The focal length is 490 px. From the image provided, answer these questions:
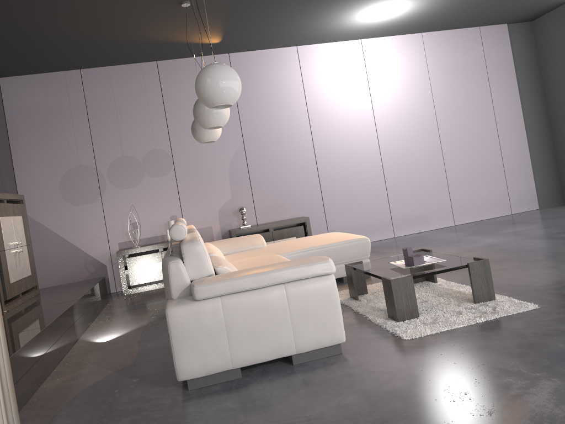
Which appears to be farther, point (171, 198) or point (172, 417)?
point (171, 198)

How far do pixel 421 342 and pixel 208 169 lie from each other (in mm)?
4603

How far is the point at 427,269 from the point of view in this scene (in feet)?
10.6

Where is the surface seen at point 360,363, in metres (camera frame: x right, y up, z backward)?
(0.40, -0.91, -2.52)

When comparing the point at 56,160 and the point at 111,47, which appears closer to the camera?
the point at 111,47

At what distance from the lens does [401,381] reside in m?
2.22

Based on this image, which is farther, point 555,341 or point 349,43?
point 349,43

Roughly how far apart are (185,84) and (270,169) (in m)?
1.67

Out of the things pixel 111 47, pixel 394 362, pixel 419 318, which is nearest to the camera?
pixel 394 362

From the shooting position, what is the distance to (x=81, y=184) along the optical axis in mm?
6443

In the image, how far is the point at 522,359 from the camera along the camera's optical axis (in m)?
2.24

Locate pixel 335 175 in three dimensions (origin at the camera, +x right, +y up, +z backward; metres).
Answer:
(0.78, 0.18, -7.13)

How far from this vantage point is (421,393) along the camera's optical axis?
2063mm

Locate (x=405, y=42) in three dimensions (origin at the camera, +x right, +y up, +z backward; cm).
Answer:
(188, 221, -744)

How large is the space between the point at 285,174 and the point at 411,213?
2010 mm

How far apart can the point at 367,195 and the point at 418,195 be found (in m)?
0.81

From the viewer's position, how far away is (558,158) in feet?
25.7

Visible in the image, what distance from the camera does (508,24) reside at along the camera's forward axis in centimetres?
783

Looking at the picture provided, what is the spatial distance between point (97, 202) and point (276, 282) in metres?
4.56

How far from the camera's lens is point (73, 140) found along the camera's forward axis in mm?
6445

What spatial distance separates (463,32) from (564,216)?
124 inches

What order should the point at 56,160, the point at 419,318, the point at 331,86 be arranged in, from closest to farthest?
the point at 419,318, the point at 56,160, the point at 331,86

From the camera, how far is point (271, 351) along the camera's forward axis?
260 cm
